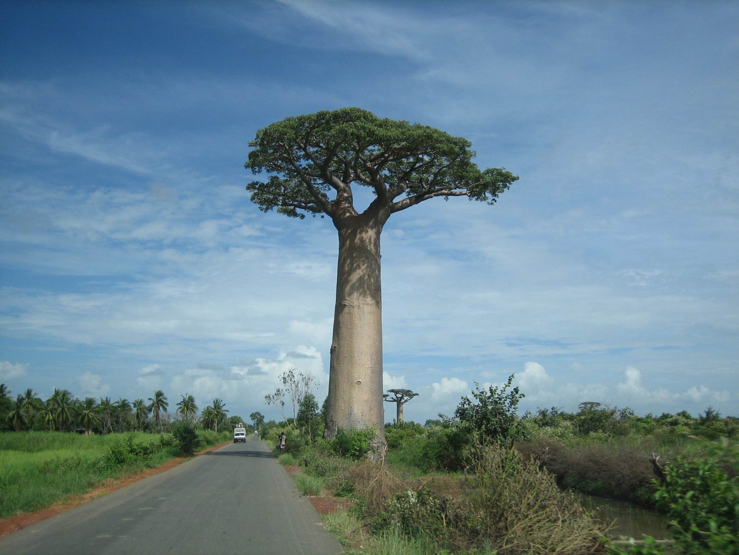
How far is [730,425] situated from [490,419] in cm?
799

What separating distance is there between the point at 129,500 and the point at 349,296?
26.9 ft

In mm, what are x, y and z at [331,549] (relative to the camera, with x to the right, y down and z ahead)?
(-473, 3347, 6441)

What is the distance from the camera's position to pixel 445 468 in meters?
15.8

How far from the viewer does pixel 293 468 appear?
19422mm

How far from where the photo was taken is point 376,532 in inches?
278

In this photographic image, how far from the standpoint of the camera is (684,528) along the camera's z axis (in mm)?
3523

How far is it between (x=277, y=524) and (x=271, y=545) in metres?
1.46

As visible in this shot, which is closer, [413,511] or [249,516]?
[413,511]

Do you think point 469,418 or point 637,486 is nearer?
point 637,486

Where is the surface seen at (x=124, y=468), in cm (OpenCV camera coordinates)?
(-762, 595, 1630)

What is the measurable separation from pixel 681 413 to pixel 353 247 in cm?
1538

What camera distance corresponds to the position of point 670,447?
12.7m

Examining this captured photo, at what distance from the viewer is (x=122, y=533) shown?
706 cm

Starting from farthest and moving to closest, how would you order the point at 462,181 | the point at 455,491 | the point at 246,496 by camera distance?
the point at 462,181 > the point at 246,496 > the point at 455,491

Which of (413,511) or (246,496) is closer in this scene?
(413,511)

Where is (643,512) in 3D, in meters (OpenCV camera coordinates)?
(5.87, 5.02, 11.20)

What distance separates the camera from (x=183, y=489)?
486 inches

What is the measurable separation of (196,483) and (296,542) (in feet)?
26.5

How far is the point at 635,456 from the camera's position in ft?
40.5

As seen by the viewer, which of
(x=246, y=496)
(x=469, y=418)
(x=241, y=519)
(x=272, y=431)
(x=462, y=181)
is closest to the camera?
(x=241, y=519)

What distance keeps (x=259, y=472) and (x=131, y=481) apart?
426 cm

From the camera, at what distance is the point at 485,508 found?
548 cm
